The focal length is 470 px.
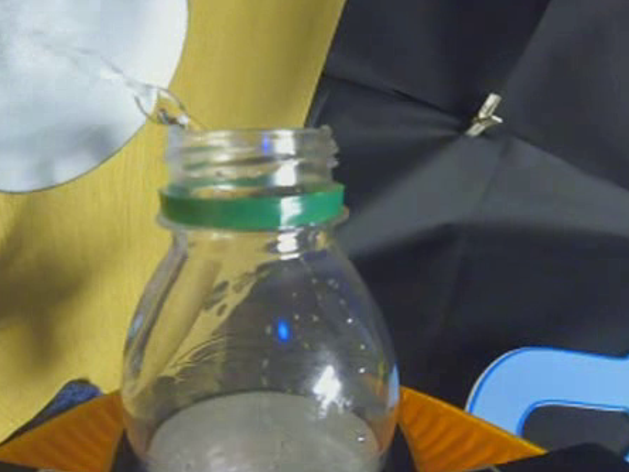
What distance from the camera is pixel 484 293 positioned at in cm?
57.1

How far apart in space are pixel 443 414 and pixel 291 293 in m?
0.06

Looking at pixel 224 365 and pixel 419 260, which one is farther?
pixel 419 260

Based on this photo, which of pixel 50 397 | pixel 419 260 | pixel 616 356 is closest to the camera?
pixel 50 397

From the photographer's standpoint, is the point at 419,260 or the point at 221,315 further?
the point at 419,260

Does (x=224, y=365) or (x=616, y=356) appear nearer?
(x=224, y=365)

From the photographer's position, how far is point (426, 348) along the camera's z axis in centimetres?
54.2

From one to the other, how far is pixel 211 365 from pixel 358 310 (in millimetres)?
32

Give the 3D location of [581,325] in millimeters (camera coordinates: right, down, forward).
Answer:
(350, 134, 502)

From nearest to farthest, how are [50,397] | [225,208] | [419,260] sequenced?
[225,208], [50,397], [419,260]

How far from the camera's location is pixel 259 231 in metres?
0.08

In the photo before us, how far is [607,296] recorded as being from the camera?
0.52 metres

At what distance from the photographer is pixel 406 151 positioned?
76.7 centimetres

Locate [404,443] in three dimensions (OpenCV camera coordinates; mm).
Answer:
(23, 57, 97)

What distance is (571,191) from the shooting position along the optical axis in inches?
24.92

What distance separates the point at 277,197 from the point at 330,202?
0.037ft

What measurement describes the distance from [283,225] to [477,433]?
0.252 ft

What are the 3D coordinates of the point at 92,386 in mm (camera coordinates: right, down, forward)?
(-171, 138, 307)

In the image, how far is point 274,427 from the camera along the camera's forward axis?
0.08 m

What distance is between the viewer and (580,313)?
1.687 feet

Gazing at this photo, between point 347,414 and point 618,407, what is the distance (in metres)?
0.57

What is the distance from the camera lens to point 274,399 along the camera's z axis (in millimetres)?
80
